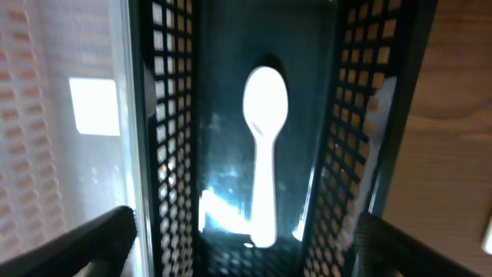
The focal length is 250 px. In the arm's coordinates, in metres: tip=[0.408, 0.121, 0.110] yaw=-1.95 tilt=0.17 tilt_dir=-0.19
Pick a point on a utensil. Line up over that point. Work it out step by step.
Utensil: at (264, 154)
Spot straight below the gripper: (249, 143)
Error right in the image ≈ 0.013 m
Error up in the image ≈ -0.009 m
Image right, in the arm's axes = (cos(yaw), sin(yaw)) = (cos(-1.95), sin(-1.95)) = (-0.370, -0.929)
Image up, in the arm's axes = (-sin(yaw), cos(yaw)) = (0.929, -0.370)
Move = error right × image right + error up × image up = 0.013 × (-0.370, -0.929) + (-0.009) × (0.929, -0.370) = (-0.013, -0.009) m
Goal = tip + move = (0.408, 0.121) + (-0.013, -0.009) = (0.395, 0.112) m
Length of the move = √((-0.013)² + (-0.009)²) = 0.016 m
Already lined up (within 0.02 m)? 0.016 < 0.02, so yes
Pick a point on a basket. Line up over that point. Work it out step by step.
Basket: at (169, 115)
Spot straight below the gripper: (249, 143)
Error right in the image ≈ -0.045 m
Error up in the image ≈ 0.033 m
Image right, in the arm's axes = (cos(yaw), sin(yaw)) = (cos(-1.95), sin(-1.95)) = (-0.370, -0.929)
Image up, in the arm's axes = (-sin(yaw), cos(yaw)) = (0.929, -0.370)
Move = error right × image right + error up × image up = -0.045 × (-0.370, -0.929) + 0.033 × (0.929, -0.370) = (0.047, 0.030) m
Goal = tip + move = (0.408, 0.121) + (0.047, 0.030) = (0.455, 0.151) m
Length of the move = √(0.047² + 0.030²) = 0.056 m
Already lined up (within 0.02 m)? 0.056 ≥ 0.02, so no
